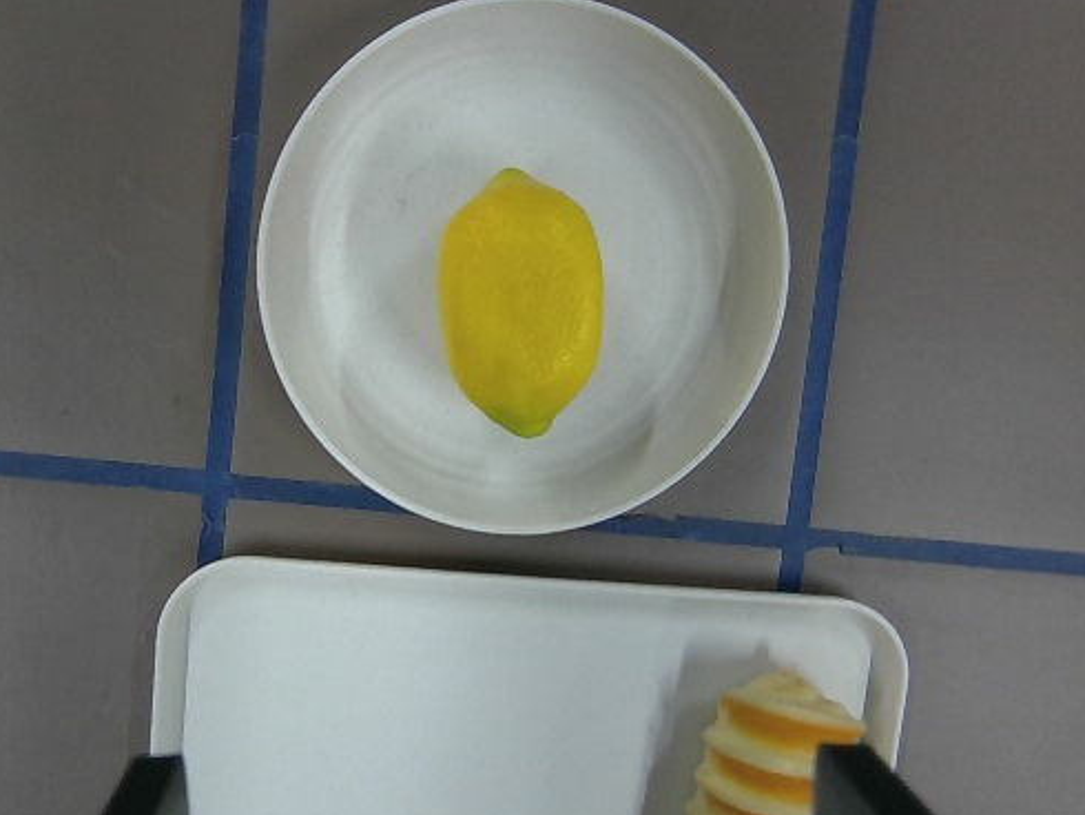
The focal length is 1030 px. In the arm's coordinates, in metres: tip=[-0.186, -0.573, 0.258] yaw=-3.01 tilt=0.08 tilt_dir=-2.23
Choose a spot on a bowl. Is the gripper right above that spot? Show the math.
Bowl: pixel (563, 89)
Where the gripper would land: (420, 519)
Error right in the image ≈ 0.059 m
Error up in the image ≈ 0.162 m
Image right, in the arm's axes = (cos(yaw), sin(yaw)) = (cos(-3.01), sin(-3.01)) = (-0.991, -0.131)
Image up, in the arm's axes = (-sin(yaw), cos(yaw)) = (0.131, -0.991)
Move = error right × image right + error up × image up = 0.059 × (-0.991, -0.131) + 0.162 × (0.131, -0.991) = (-0.037, -0.168) m
Target = tip + move = (-0.186, -0.573) + (-0.037, -0.168) = (-0.223, -0.741) m
Length of the move = √((-0.037)² + (-0.168)²) = 0.172 m
Lined up (within 0.02 m)? 0.172 ≥ 0.02, so no
